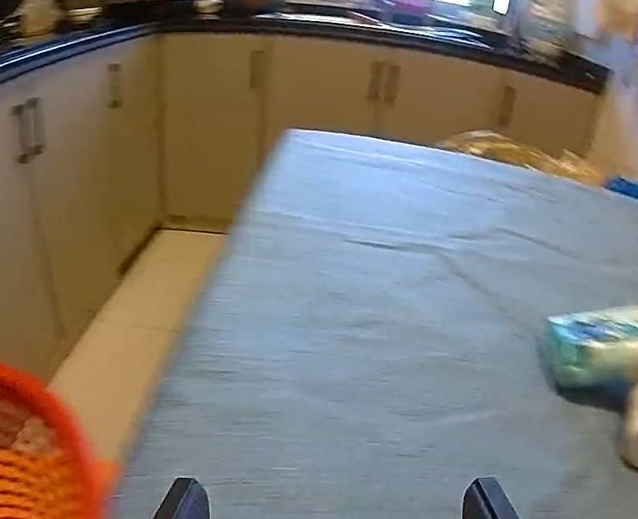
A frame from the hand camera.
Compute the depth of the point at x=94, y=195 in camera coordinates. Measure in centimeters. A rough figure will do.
130 cm

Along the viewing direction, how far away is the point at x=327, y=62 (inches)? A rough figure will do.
61 in

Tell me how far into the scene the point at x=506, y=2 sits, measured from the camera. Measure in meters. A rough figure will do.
1.88 m

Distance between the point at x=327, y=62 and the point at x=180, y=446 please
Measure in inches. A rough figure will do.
60 in

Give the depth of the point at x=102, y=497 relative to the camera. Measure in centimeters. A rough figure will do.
17 cm

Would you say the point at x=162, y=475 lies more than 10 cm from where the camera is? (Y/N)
Y

